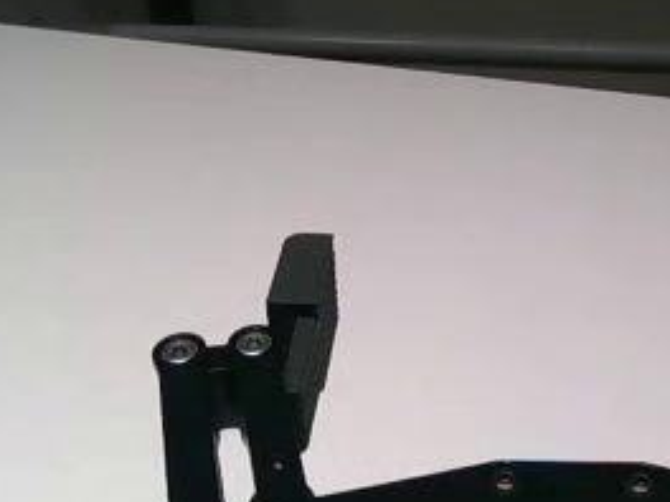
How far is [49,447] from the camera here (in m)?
0.308

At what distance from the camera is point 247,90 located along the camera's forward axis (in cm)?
47.6

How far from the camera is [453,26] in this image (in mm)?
966

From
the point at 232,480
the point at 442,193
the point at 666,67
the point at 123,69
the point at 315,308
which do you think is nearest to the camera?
the point at 315,308

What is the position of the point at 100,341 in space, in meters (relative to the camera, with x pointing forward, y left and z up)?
(0.344, 0.075, -0.028)

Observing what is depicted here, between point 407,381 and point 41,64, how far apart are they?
294 millimetres

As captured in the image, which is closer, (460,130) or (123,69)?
(460,130)

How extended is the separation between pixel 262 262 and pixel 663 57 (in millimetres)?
499

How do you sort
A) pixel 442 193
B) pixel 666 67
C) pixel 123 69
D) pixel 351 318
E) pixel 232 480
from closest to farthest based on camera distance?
pixel 232 480 < pixel 351 318 < pixel 442 193 < pixel 123 69 < pixel 666 67

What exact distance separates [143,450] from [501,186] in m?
0.171

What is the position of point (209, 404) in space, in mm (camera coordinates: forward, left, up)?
(146, 17, -21)

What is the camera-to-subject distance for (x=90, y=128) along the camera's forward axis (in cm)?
46.0

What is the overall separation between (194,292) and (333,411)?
0.078 meters

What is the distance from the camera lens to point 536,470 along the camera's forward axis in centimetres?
12.0

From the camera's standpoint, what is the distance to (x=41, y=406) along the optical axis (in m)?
0.322

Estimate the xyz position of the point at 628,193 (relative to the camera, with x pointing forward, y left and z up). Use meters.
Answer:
(0.382, -0.115, 0.022)

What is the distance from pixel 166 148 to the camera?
0.441 metres

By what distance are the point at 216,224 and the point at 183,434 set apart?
253 millimetres

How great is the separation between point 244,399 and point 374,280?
210mm

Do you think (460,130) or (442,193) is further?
(460,130)

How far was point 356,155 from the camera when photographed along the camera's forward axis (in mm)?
422

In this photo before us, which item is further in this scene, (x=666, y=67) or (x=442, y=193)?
(x=666, y=67)

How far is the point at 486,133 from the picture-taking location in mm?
428
